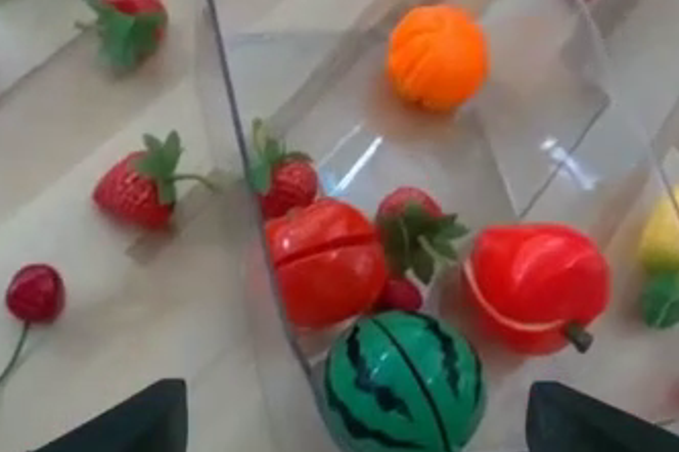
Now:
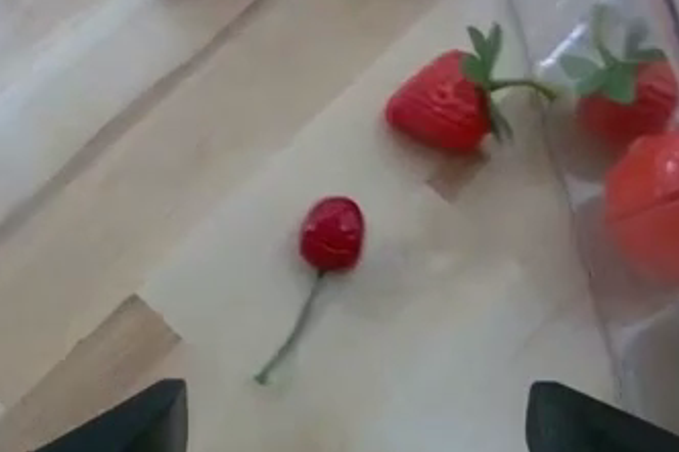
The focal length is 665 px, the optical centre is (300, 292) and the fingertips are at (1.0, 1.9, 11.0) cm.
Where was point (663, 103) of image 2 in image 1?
[296, 193]
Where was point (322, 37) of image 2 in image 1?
[47, 134]
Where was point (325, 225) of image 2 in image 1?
[26, 287]
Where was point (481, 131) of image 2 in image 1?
[160, 213]
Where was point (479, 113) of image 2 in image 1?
[153, 200]
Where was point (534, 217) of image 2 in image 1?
[213, 277]
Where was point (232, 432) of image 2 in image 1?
out of view
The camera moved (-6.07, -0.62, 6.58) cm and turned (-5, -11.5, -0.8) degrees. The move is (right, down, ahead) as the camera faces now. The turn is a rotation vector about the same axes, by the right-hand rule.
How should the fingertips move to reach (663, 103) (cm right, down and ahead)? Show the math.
Same point in image 1: (296, 193)
Lens distortion: small
Corrected for the turn = (296, 193) rotated by (5, 11.5, 0.8) degrees = (434, 131)
Disparity in x = 434 - 663 = -229 px
Pixels from centre = 434 - 300 = 134 px
Depth = (focal length * move right - pixels from centre * move ahead) / disparity = (665 * (-6.07) - 134 * 6.58) / (-229) = (-4036.55 - 881.72) / (-229) = -4918.27 / (-229) = 21.5 cm
Right of the camera: about 11.9 cm
Down from the camera: about -6.2 cm
Offset = (right, down, depth) - fingertips = (11.9, -6.2, 21.5) - (1.0, 1.9, 11.0) = (10.9, -8.1, 10.5) cm
Would the fingertips close on that exact spot? no
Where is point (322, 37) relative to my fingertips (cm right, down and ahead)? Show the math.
Same point in image 1: (47, 134)
Lens distortion: small
Corrected for the turn = (47, 134) rotated by (5, 11.5, 0.8) degrees = (189, 79)
Disparity in x = 189 - 322 = -133 px
Pixels from centre = 189 - 300 = -111 px
Depth = (focal length * move right - pixels from centre * move ahead) / disparity = (665 * (-6.07) - (-111) * 6.58) / (-133) = (-4036.55 - (-730.38)) / (-133) = -3306.17 / (-133) = 24.9 cm
Right of the camera = (x - centre x) * depth / focal length = (322 - 300) * 24.9 / 665 = 0.8 cm
Down from the camera = (y - centre y) * depth / focal length = (37 - 292) * 24.9 / 665 = -9.5 cm
Offset = (right, down, depth) - fingertips = (0.8, -9.5, 24.9) - (1.0, 1.9, 11.0) = (-0.2, -11.4, 13.9) cm
Would the fingertips close on that exact spot? no
